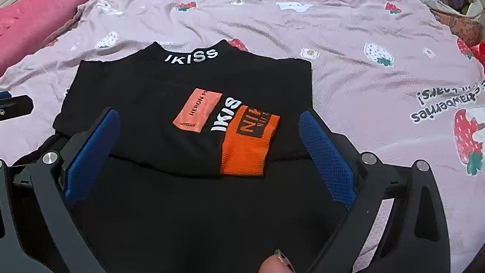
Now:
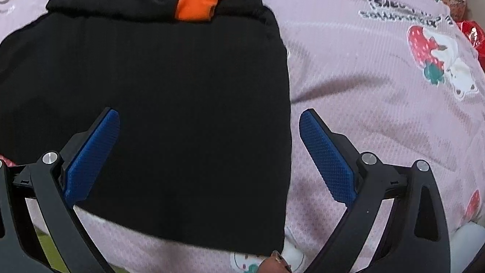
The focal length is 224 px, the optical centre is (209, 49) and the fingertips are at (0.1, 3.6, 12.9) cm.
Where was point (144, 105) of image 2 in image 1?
out of view
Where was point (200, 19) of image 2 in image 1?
[251, 174]
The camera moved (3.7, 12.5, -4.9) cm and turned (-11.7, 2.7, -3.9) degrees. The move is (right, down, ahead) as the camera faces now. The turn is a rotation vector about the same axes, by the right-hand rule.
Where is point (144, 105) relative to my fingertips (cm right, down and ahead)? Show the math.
In image 1: out of view, so can't triangulate
Depth by eye ≈ 19.2 cm
Right of the camera ≈ -5.8 cm
Down from the camera ≈ 5.1 cm
From the fingertips = (right, down, depth) − fingertips = (-5.8, 5.1, 19.2) − (0.1, 3.6, 12.9) = (-5.9, 1.5, 6.3) cm
Between the fingers? no
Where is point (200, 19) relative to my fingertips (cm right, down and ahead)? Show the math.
In image 1: (251, 174)
Lens distortion: too large to triangulate
Depth by eye ≈ 27.8 cm
Right of the camera = (x − centre x) × depth ÷ focal length = (200 − 209) × 27.8 ÷ 224 = -1.1 cm
Down from the camera = (y − centre y) × depth ÷ focal length = (19 − 49) × 27.8 ÷ 224 = -3.7 cm
From the fingertips = (right, down, depth) − fingertips = (-1.1, -3.7, 27.8) − (0.1, 3.6, 12.9) = (-1.2, -7.3, 14.9) cm
Between the fingers? no
